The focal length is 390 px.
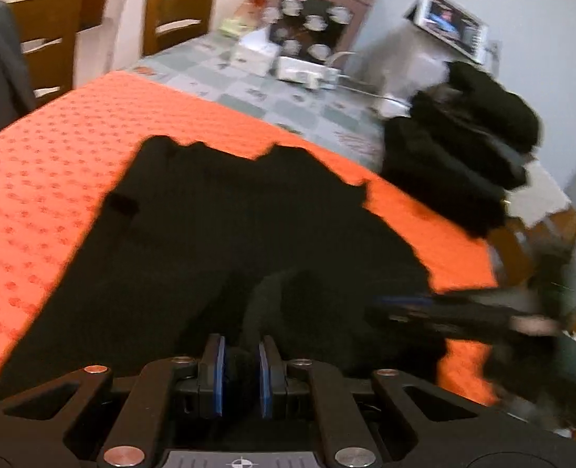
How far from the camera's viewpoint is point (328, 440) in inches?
2.55

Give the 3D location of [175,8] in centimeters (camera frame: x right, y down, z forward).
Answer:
(-29.0, -62.6, 92.4)

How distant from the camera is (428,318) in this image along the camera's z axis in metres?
0.32

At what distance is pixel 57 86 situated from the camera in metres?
0.72

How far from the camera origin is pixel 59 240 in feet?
1.11

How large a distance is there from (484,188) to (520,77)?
2.763 feet

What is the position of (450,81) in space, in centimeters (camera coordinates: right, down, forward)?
(30.5, -27.9, 64.4)

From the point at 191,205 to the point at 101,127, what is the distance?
23.1 cm

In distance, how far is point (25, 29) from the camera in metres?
0.58

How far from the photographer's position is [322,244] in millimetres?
478

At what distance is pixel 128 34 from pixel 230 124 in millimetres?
968

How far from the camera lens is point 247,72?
90.2cm

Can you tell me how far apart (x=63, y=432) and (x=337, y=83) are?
1.17 meters

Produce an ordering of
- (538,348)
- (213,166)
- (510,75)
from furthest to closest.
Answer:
(510,75), (213,166), (538,348)

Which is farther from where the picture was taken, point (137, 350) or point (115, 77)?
point (115, 77)

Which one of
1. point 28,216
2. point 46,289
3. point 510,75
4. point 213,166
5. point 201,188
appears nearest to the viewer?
point 46,289

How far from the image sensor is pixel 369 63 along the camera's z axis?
1.22m

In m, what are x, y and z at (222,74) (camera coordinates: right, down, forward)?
(-0.140, -0.360, 0.828)

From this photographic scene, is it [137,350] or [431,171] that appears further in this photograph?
[431,171]

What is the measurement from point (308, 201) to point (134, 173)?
9.16 inches

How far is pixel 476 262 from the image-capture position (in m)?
0.66

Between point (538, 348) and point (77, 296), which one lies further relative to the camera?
point (77, 296)

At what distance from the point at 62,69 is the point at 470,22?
99.8 centimetres
